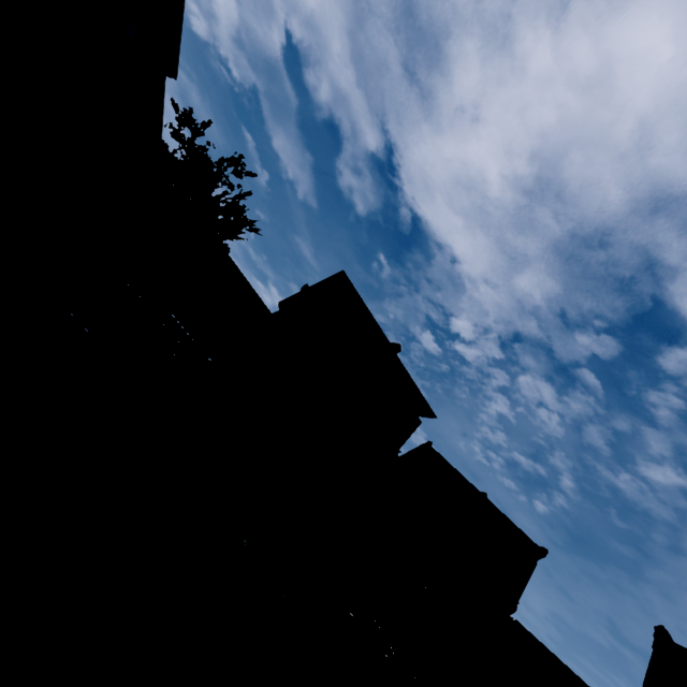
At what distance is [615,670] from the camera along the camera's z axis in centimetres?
7412

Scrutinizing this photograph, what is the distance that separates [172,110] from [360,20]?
47.7 m

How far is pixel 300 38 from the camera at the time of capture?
78.8m

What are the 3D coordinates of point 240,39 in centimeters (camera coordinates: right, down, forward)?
(-2274, -6750, 7619)

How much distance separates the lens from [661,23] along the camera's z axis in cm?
7569

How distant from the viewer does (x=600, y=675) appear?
74.2 metres

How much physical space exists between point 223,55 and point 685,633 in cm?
16130

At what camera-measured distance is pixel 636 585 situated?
79.2 m

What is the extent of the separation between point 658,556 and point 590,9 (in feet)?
414

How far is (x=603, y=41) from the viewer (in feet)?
260

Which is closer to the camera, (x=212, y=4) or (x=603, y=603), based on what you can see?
(x=212, y=4)

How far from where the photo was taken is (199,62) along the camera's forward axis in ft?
247

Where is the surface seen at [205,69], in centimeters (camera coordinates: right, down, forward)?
(-3052, -6068, 7600)

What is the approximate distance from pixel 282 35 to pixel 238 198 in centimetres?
9195

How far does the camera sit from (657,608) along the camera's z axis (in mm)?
76812

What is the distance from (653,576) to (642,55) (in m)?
120

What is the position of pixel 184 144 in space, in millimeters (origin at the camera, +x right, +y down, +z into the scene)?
(-4934, -6164, 10633)

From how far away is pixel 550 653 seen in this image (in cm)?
2028

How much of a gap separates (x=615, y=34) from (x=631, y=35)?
3330 millimetres

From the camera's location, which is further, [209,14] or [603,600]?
[603,600]
